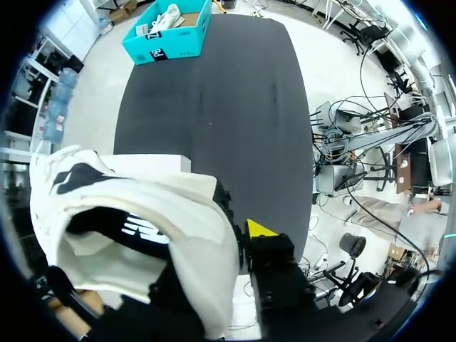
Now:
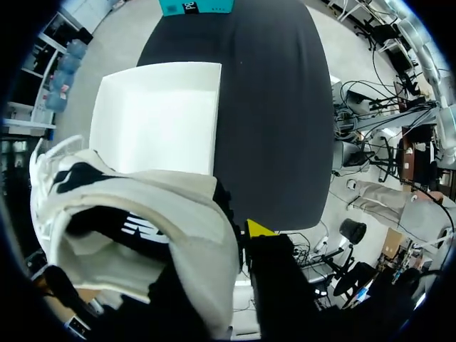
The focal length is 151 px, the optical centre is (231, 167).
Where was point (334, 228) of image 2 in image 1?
[333, 244]
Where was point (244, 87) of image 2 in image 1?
[215, 155]
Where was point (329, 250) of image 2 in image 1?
[330, 265]
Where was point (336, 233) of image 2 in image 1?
[336, 248]
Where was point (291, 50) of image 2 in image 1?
[265, 96]
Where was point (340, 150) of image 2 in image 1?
[330, 174]
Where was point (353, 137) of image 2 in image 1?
[345, 158]
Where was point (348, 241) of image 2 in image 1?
[348, 255]
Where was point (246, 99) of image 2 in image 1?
[217, 168]
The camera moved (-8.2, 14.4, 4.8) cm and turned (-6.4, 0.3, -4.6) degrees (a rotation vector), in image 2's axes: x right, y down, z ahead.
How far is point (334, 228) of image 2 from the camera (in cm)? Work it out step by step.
In image 1: (333, 244)
Lens distortion: too large to triangulate
Depth by eye ≈ 133.2 cm
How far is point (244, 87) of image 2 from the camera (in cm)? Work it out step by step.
In image 1: (215, 155)
Lens distortion: too large to triangulate
Depth by eye ≈ 39.1 cm
